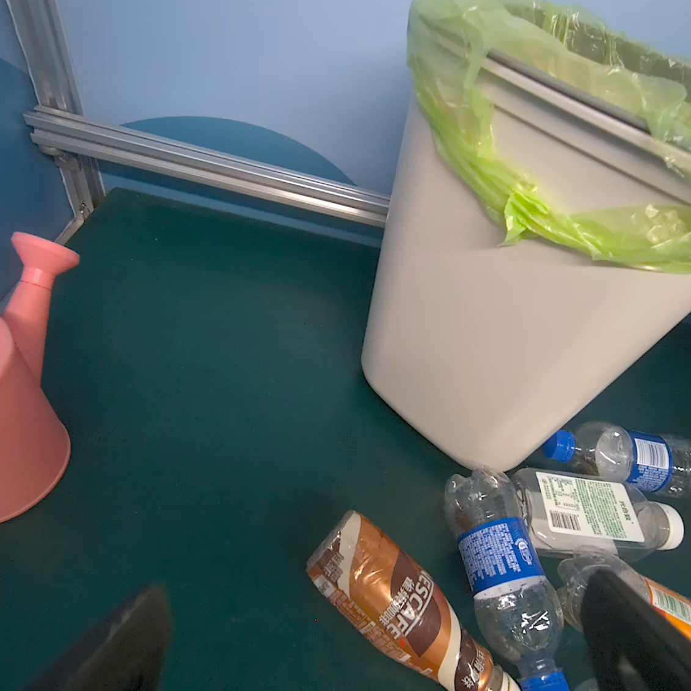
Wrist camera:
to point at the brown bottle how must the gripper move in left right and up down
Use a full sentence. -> Centering the claw on the brown bottle means moving it 23 millimetres right and 166 millimetres down.
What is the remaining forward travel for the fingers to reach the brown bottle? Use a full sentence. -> The approach depth from the fingertips to the brown bottle is about 113 millimetres.
